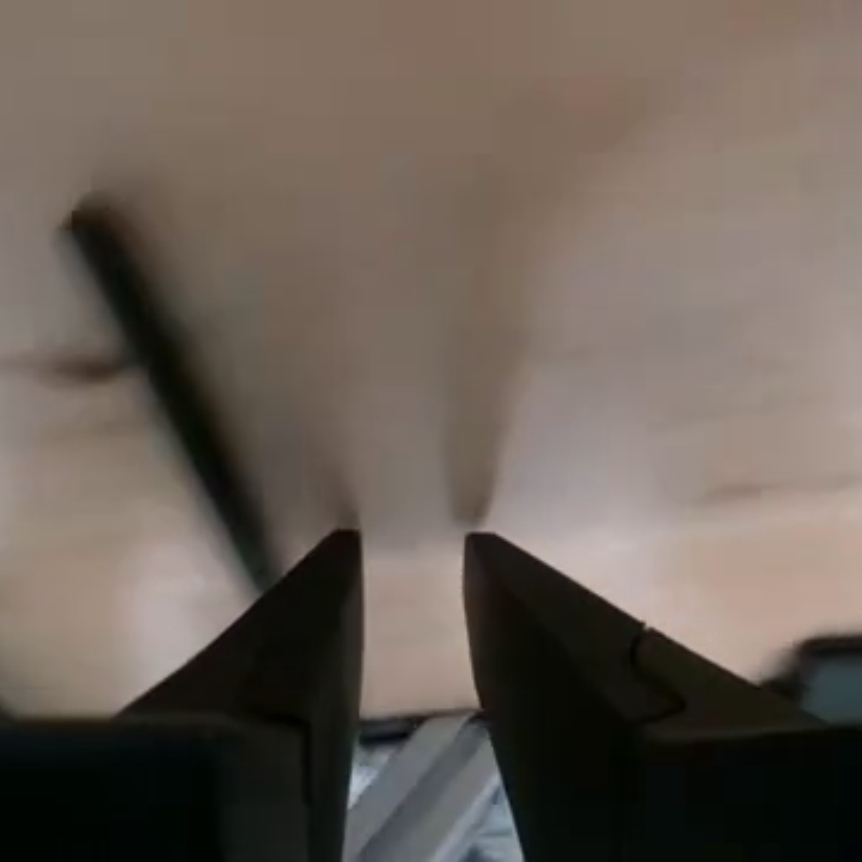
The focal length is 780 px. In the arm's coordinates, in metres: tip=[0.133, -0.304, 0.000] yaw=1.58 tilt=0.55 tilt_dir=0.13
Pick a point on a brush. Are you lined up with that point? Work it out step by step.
Brush: pixel (178, 386)
Where the gripper would land: (410, 523)
Offset right in the picture ≈ -0.029 m
Offset up in the picture ≈ 0.031 m
Picture right, in the arm's axes = (cos(yaw), sin(yaw)) = (cos(1.58), sin(1.58)) = (-0.009, 1.000)
Picture up, in the arm's axes = (-sin(yaw), cos(yaw)) = (-1.000, -0.009)
Move = offset right × picture right + offset up × picture up = -0.029 × (-0.009, 1.000) + 0.031 × (-1.000, -0.009) = (-0.031, -0.029) m
New position = tip + move = (0.133, -0.304) + (-0.031, -0.029) = (0.102, -0.333) m
Distance to move = √((-0.031)² + (-0.029)²) = 0.042 m
Lined up (within 0.02 m)? 0.042 ≥ 0.02, so no
